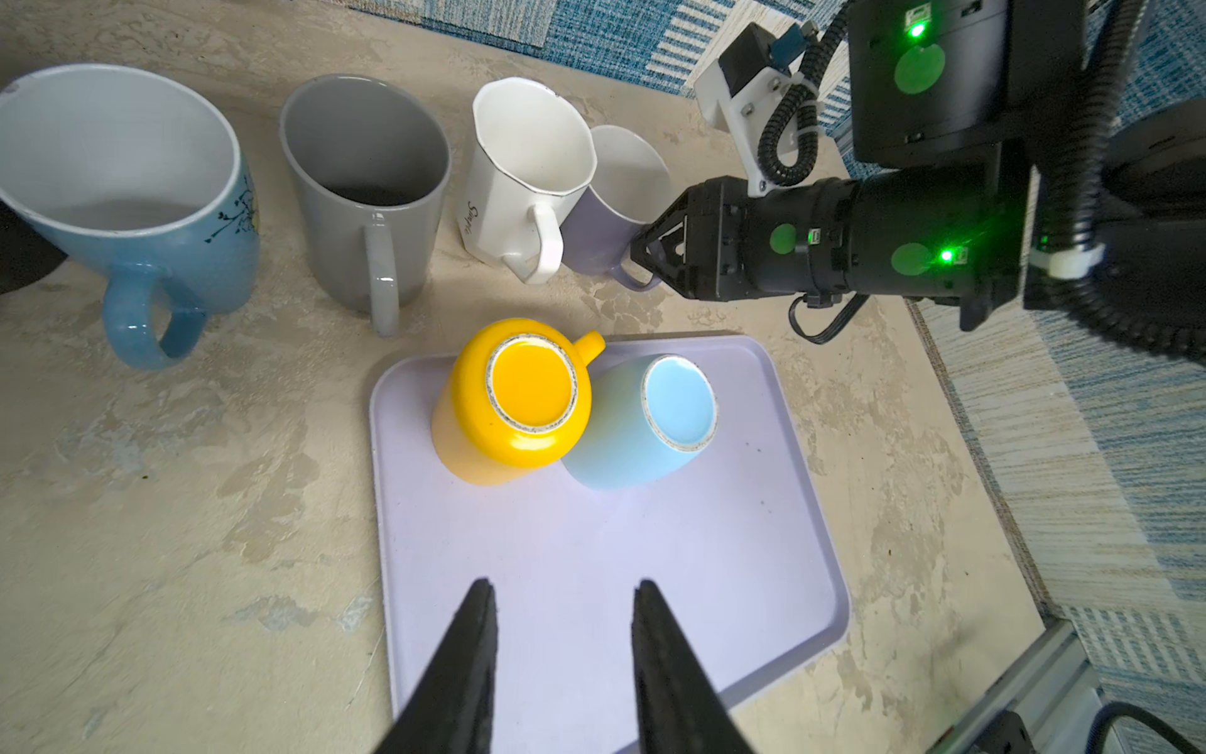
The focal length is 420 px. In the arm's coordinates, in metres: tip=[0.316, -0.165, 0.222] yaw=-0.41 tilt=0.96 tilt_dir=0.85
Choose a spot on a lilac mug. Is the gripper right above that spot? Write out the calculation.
Lilac mug: at (630, 161)
Going straight down, the gripper lands at: (442, 585)
Offset right in the picture ≈ 0.108 m
Offset up in the picture ≈ 0.308 m
Picture right, in the arm's axes = (cos(yaw), sin(yaw)) = (cos(-0.41), sin(-0.41)) = (0.917, -0.399)
Picture up, in the arm's axes = (-sin(yaw), cos(yaw)) = (0.399, 0.917)
Move = offset right · picture right + offset up · picture up = 0.108 · (0.917, -0.399) + 0.308 · (0.399, 0.917) = (0.222, 0.239) m
Goal = tip + move = (0.316, -0.165) + (0.222, 0.239) = (0.538, 0.074) m
Length of the move = √(0.222² + 0.239²) = 0.326 m
Lined up (within 0.02 m)? 0.326 ≥ 0.02, so no
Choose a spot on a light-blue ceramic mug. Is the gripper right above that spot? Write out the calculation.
Light-blue ceramic mug: at (651, 428)
Going straight down, the gripper lands at: (442, 585)
Offset right in the picture ≈ 0.089 m
Offset up in the picture ≈ 0.076 m
Picture right, in the arm's axes = (cos(yaw), sin(yaw)) = (cos(-0.41), sin(-0.41)) = (0.917, -0.399)
Picture up, in the arm's axes = (-sin(yaw), cos(yaw)) = (0.399, 0.917)
Move = offset right · picture right + offset up · picture up = 0.089 · (0.917, -0.399) + 0.076 · (0.399, 0.917) = (0.112, 0.034) m
Goal = tip + move = (0.316, -0.165) + (0.112, 0.034) = (0.428, -0.131) m
Length of the move = √(0.112² + 0.034²) = 0.117 m
Lined up (within 0.02 m)? 0.117 ≥ 0.02, so no
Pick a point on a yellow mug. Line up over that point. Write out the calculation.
Yellow mug: at (512, 409)
Going straight down, the gripper lands at: (442, 585)
Offset right in the picture ≈ 0.011 m
Offset up in the picture ≈ 0.078 m
Picture right, in the arm's axes = (cos(yaw), sin(yaw)) = (cos(-0.41), sin(-0.41)) = (0.917, -0.399)
Picture up, in the arm's axes = (-sin(yaw), cos(yaw)) = (0.399, 0.917)
Move = offset right · picture right + offset up · picture up = 0.011 · (0.917, -0.399) + 0.078 · (0.399, 0.917) = (0.041, 0.067) m
Goal = tip + move = (0.316, -0.165) + (0.041, 0.067) = (0.357, -0.098) m
Length of the move = √(0.041² + 0.067²) = 0.079 m
Lined up to begin with (within 0.02 m)? 0.079 ≥ 0.02, so no
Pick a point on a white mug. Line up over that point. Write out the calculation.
White mug: at (534, 163)
Going straight down, the gripper lands at: (442, 585)
Offset right in the picture ≈ 0.023 m
Offset up in the picture ≈ 0.266 m
Picture right, in the arm's axes = (cos(yaw), sin(yaw)) = (cos(-0.41), sin(-0.41)) = (0.917, -0.399)
Picture up, in the arm's axes = (-sin(yaw), cos(yaw)) = (0.399, 0.917)
Move = offset right · picture right + offset up · picture up = 0.023 · (0.917, -0.399) + 0.266 · (0.399, 0.917) = (0.127, 0.235) m
Goal = tip + move = (0.316, -0.165) + (0.127, 0.235) = (0.443, 0.070) m
Length of the move = √(0.127² + 0.235²) = 0.267 m
Lined up to begin with (within 0.02 m)? 0.267 ≥ 0.02, so no
